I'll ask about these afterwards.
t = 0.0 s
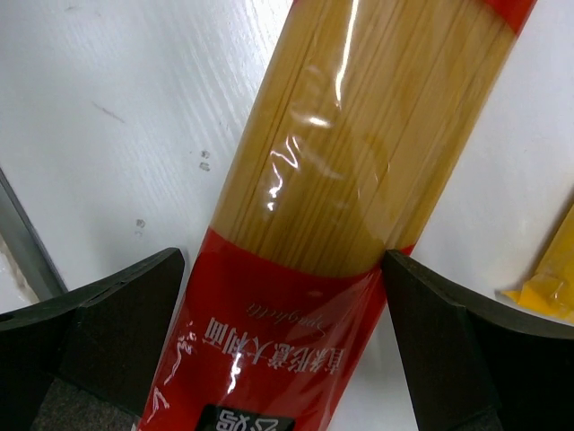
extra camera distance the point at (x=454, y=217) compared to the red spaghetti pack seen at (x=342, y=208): 25 millimetres.
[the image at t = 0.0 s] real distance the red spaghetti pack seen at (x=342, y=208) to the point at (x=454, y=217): 59 millimetres.
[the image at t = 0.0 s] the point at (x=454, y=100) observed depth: 130 millimetres.
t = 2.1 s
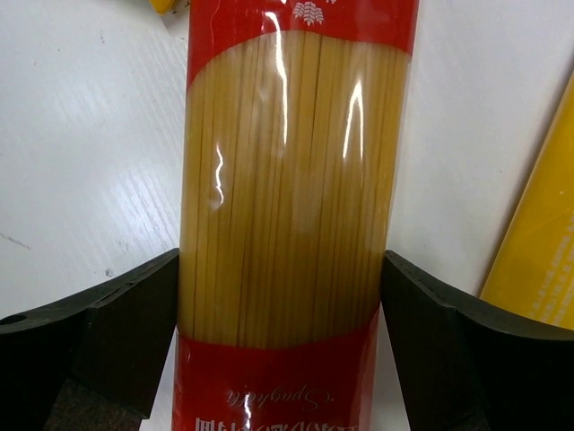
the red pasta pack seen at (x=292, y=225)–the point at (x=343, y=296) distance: 30 millimetres.
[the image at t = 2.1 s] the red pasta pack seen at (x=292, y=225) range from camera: 113 millimetres.
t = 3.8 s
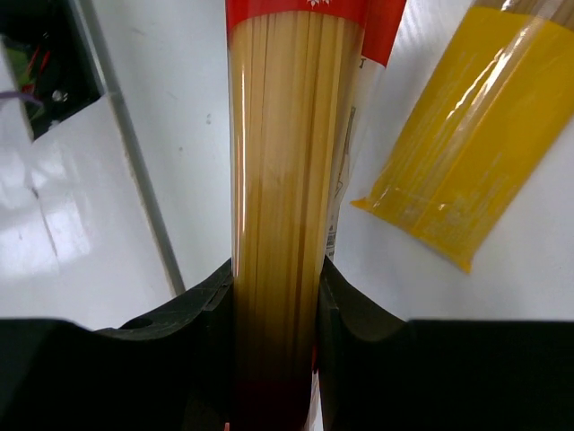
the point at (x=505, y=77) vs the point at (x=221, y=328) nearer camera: The point at (x=221, y=328).
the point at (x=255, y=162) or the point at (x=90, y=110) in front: The point at (x=255, y=162).
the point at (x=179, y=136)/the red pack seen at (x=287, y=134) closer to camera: The red pack seen at (x=287, y=134).
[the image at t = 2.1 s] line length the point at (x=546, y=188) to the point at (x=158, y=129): 155 millimetres.
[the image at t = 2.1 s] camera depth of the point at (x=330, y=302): 118 millimetres.
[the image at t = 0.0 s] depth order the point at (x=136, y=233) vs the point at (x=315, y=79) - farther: The point at (x=136, y=233).
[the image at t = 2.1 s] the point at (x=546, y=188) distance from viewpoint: 133 millimetres.
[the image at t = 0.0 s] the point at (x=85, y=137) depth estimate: 148 millimetres.
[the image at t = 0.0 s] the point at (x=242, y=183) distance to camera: 132 millimetres.
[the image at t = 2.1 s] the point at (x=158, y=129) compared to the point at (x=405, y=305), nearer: The point at (x=405, y=305).
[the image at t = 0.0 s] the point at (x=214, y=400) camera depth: 140 millimetres.
